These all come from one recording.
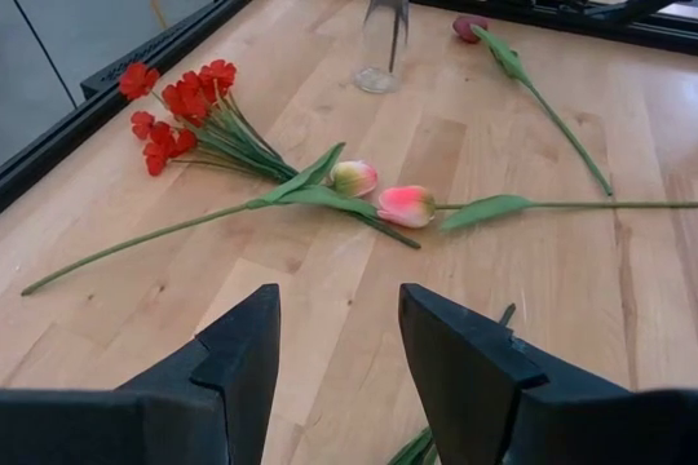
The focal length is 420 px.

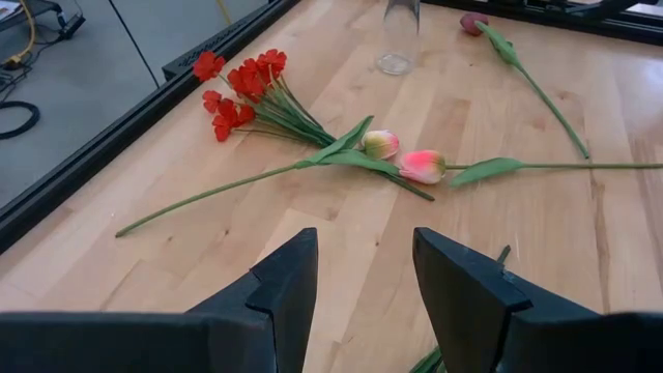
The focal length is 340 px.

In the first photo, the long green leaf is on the right.
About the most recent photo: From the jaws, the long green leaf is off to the right as seen in the photo.
